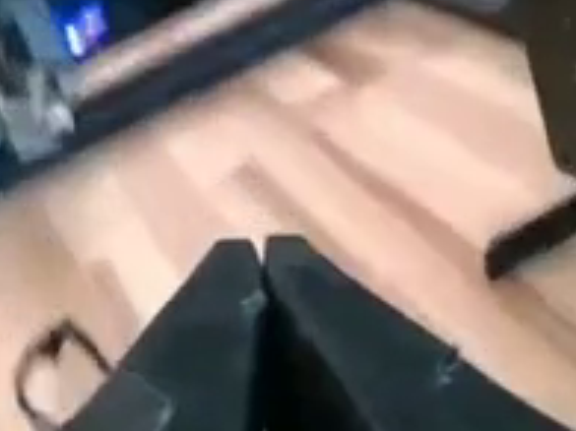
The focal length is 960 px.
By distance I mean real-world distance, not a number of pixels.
**Question:** Find the distance between the spot at 119,163 and the spot at 338,149. Use a full sentence.
**Answer:** Between the spot at 119,163 and the spot at 338,149, the distance is 0.161 m.

**Question:** Depth check: which is nearer the camera, the spot at 338,149 or the spot at 155,391? Use a full sentence.
**Answer:** Out of the spot at 338,149 and the spot at 155,391, closest to the camera is the spot at 155,391.

**Question:** Which is closer to where the photo was taken from, the spot at 119,163 or the spot at 533,187? Use a full sentence.
**Answer:** When the spot at 119,163 and the spot at 533,187 are compared by distance to the camera, the closer is the spot at 533,187.

**Question:** Estimate the camera's range to the spot at 376,54. Use a full sentence.
**Answer:** Relative to the camera, the spot at 376,54 sits at a depth of 0.644 m.

